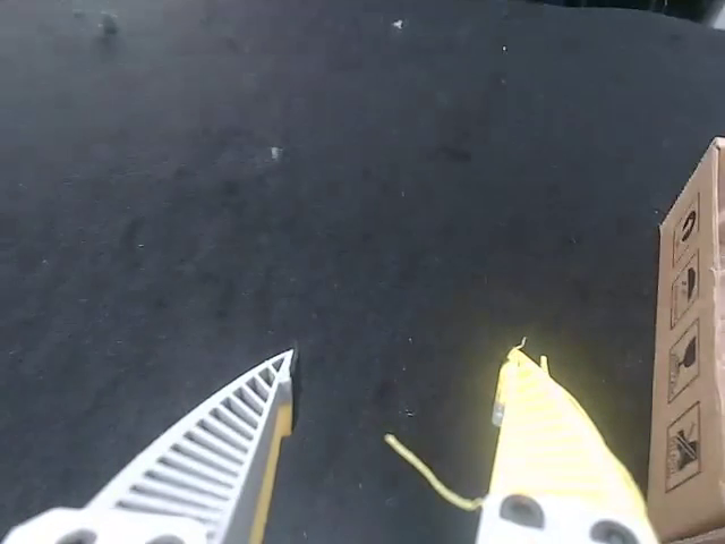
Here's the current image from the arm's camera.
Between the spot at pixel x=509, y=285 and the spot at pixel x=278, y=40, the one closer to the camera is the spot at pixel x=509, y=285.
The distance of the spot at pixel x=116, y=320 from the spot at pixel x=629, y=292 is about 9 in.
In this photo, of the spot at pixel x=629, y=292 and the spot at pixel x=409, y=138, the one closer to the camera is the spot at pixel x=629, y=292.
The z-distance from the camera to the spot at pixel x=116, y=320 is 8 in.
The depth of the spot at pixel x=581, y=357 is 8 in.
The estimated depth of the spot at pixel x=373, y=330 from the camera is 8 in.
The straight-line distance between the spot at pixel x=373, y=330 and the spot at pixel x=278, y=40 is 9 in.
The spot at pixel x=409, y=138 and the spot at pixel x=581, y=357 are 6 in apart.
